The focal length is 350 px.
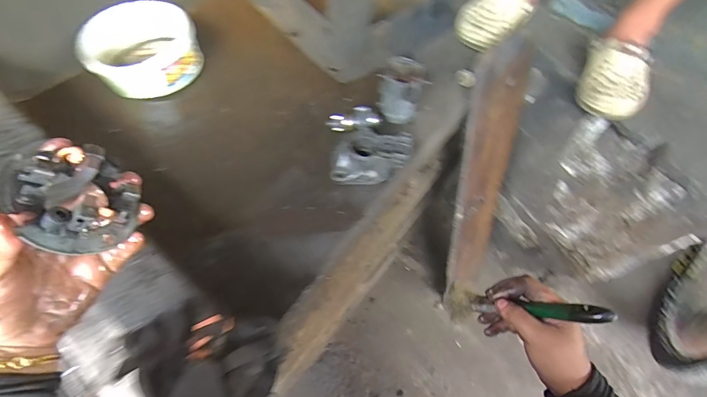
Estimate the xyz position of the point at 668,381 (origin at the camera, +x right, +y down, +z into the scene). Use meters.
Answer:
(1.001, 0.582, 1.106)

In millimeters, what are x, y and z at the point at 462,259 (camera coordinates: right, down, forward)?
(346, 195, 1104)

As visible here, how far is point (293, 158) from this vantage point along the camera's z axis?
0.664 metres

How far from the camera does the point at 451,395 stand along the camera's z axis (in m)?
1.189

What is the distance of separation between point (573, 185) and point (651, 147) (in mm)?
212

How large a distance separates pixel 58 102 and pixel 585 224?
4.218ft

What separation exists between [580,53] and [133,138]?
3.332 ft

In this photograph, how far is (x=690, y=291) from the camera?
118.4cm

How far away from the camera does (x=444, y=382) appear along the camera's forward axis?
47.31 inches

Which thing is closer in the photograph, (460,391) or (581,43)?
(581,43)

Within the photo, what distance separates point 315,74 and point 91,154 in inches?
24.10

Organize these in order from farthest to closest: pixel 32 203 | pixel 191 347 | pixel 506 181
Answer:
pixel 506 181, pixel 191 347, pixel 32 203

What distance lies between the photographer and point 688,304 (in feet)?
3.860

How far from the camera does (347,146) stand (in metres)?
0.636

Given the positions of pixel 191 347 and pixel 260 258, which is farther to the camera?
pixel 260 258

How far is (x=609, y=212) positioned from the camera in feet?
2.925

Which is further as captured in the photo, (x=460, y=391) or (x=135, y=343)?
(x=460, y=391)

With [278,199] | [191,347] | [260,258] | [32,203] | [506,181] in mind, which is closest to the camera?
[32,203]

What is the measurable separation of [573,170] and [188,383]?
994 millimetres

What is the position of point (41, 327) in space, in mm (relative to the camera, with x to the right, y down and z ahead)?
(-217, 90, 242)

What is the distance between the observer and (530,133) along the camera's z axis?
98.3 centimetres

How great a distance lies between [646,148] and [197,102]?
1.002m

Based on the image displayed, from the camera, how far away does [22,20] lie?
24.64 inches
